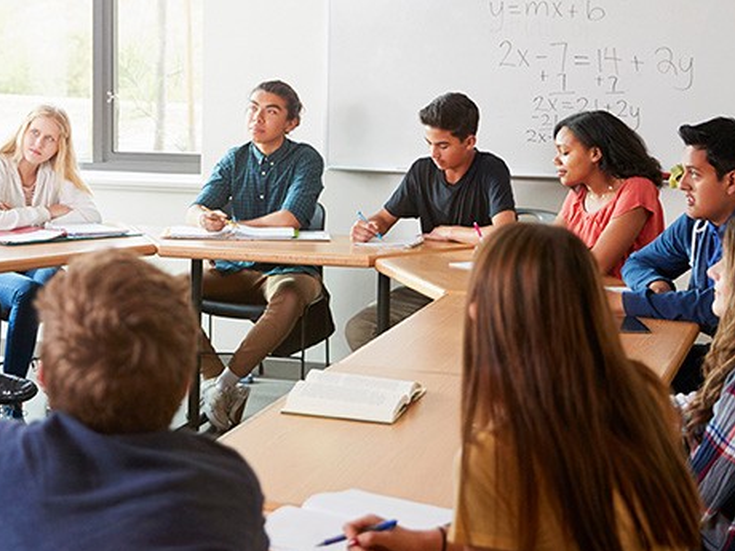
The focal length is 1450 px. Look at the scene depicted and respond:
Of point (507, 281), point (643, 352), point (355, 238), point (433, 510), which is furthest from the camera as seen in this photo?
point (355, 238)

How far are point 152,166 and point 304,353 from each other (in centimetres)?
128

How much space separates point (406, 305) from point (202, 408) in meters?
0.88

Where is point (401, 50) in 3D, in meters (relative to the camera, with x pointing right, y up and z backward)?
(0.14, 0.91, -5.85)

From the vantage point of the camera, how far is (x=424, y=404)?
2954mm

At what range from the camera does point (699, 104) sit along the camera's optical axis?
221 inches

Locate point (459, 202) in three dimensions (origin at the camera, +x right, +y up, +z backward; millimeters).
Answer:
(345, 277, -5494)

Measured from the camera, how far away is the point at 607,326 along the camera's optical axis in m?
1.87

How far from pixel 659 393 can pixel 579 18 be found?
153 inches

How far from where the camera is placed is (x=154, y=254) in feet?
17.3

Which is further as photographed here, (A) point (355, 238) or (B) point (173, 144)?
(B) point (173, 144)

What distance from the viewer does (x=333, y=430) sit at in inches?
107

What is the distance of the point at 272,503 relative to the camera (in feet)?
7.51

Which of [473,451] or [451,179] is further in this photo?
[451,179]

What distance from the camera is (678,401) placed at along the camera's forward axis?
3157 mm

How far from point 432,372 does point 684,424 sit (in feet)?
1.97

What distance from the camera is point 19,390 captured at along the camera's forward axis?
14.1ft

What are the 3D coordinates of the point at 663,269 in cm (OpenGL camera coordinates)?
(91, 2, -451)

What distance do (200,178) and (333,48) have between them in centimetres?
88

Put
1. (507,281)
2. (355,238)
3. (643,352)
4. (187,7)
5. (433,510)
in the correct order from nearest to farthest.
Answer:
1. (507,281)
2. (433,510)
3. (643,352)
4. (355,238)
5. (187,7)

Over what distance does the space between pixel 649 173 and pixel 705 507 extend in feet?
7.76

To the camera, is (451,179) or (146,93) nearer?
(451,179)

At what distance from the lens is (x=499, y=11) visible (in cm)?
574
